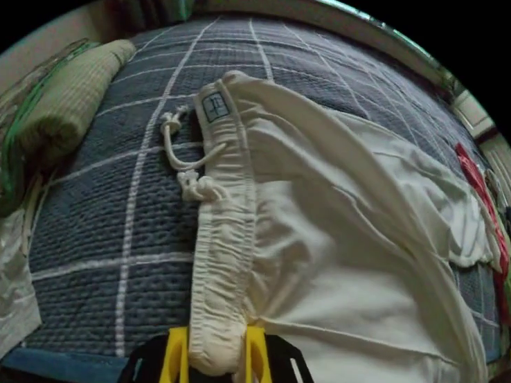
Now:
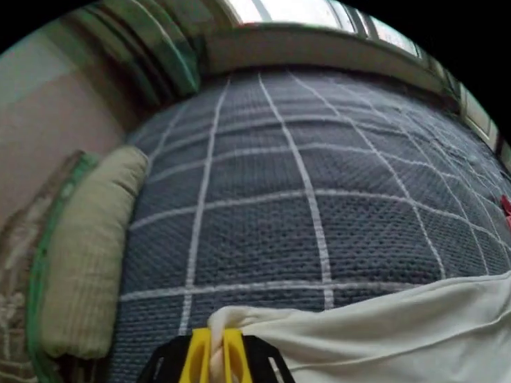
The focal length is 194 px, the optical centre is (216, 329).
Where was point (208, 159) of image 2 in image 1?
[189, 50]
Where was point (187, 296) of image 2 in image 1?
[163, 100]
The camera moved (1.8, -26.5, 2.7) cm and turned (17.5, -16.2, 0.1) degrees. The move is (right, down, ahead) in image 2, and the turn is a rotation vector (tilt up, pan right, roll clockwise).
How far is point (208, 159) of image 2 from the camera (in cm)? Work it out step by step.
Same point in image 1: (189, 50)
Lens distortion: too large to triangulate
Depth ≈ 33.8 cm
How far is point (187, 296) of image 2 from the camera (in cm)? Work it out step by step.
Same point in image 1: (163, 100)
Lens distortion: too large to triangulate
Depth ≈ 27.2 cm
